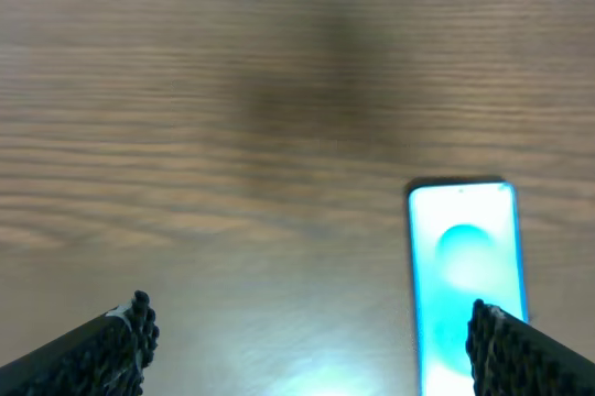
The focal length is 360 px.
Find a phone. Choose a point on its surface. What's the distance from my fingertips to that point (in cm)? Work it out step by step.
Where the fingertips would meet: pixel (311, 324), depth ≈ 9.5 cm
Phone: pixel (462, 208), depth ≈ 24.3 cm
Ahead = object depth - fingertip depth = 24.3 - 9.5 = 14.8 cm
Right of the fingertips ≈ 10.1 cm
Down from the fingertips ≈ -2.7 cm
Total distance = √(ahead² + right² + down²) = √(14.8² + 10.1² + (-2.7)²) = 18.1 cm
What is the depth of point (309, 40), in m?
0.259
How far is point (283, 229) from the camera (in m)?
0.245
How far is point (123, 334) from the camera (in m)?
0.088
